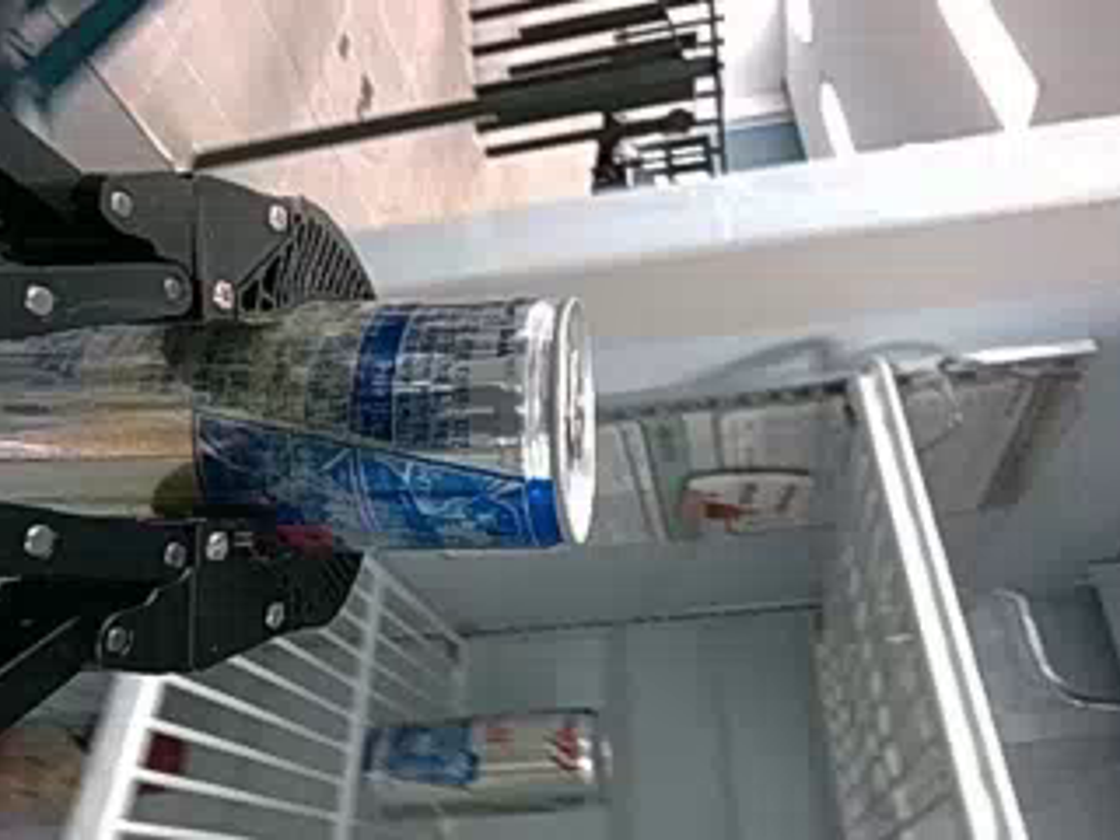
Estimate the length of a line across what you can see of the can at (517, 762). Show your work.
True size ≈ 13.2 cm
Endpoints: (364, 772), (605, 757)
Size in the image = √((605 - 364)² + (772 - 757)²) = 241 px
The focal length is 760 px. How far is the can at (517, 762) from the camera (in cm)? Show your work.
Depth = focal length × true size / size in the image = 760 × 13.2 / 241 = 41.6 cm
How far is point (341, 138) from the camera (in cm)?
108.9
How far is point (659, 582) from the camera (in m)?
0.523
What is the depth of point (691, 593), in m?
0.539
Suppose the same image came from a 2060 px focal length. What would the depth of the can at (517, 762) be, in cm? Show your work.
Depth = focal length × true size / size in the image = 2060 × 13.2 / 241 = 112.8 cm
